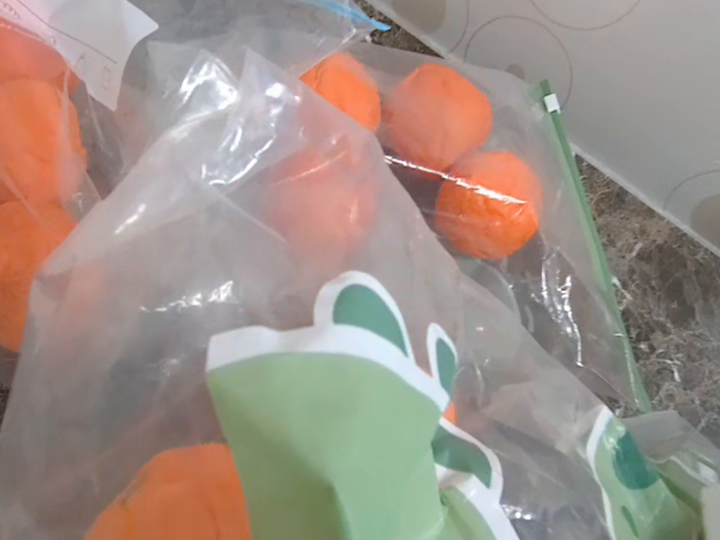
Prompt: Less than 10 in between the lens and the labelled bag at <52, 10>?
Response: No.

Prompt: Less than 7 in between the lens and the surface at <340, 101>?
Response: No.

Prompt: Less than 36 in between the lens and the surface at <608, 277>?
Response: Yes.

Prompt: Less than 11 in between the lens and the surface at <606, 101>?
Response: No.

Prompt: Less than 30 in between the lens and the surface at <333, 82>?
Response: Yes.

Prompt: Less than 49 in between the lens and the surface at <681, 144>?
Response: Yes.

